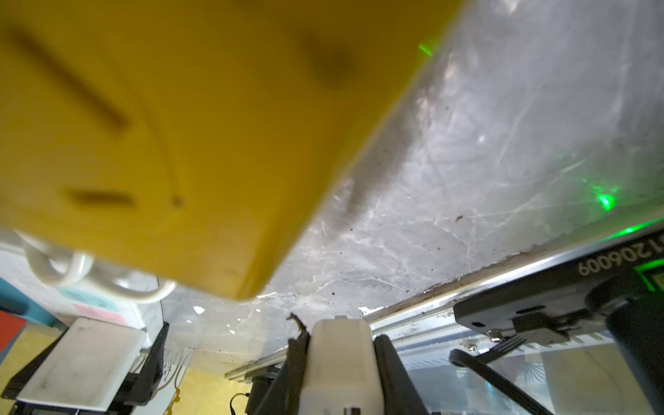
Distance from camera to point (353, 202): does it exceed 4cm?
Yep.
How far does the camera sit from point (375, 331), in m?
0.221m.
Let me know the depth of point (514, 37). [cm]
5.7cm.
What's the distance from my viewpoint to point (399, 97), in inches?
2.8in.
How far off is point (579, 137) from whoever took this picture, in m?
0.073m.
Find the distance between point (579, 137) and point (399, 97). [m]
0.058m.
